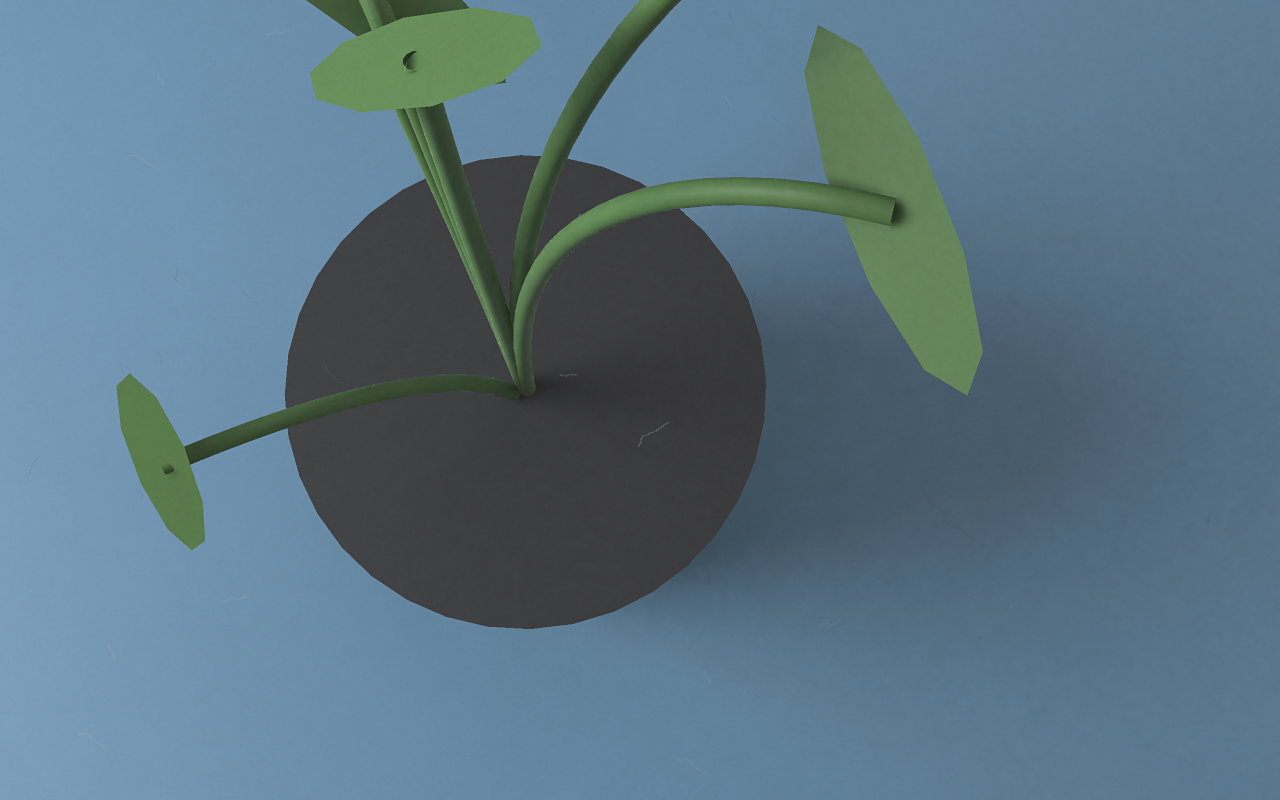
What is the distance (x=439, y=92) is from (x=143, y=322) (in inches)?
14.29

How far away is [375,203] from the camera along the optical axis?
24.32 inches

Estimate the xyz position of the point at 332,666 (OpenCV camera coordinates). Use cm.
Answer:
(-8.8, 7.6, 59.4)

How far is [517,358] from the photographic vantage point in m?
0.454

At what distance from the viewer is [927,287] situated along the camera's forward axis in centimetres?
28.0

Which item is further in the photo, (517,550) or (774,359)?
(774,359)

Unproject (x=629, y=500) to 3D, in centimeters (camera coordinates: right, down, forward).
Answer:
(-0.3, 2.4, 49.6)

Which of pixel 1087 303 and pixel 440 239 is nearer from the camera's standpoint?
pixel 440 239

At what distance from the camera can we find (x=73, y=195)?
619mm

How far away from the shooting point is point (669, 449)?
0.498 metres

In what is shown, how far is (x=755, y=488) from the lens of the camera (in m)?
0.602

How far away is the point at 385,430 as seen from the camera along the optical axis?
50.0 cm

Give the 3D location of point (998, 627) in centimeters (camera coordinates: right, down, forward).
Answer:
(10.3, 6.5, 59.4)

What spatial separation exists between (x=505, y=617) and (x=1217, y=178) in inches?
10.48

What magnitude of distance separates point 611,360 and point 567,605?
6.0 cm

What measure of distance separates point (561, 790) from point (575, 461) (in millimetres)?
131

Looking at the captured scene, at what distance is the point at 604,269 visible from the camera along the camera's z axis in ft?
1.660

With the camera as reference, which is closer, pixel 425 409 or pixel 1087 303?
pixel 425 409

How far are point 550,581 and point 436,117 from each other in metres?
0.217

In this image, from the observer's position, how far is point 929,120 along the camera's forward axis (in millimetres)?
620
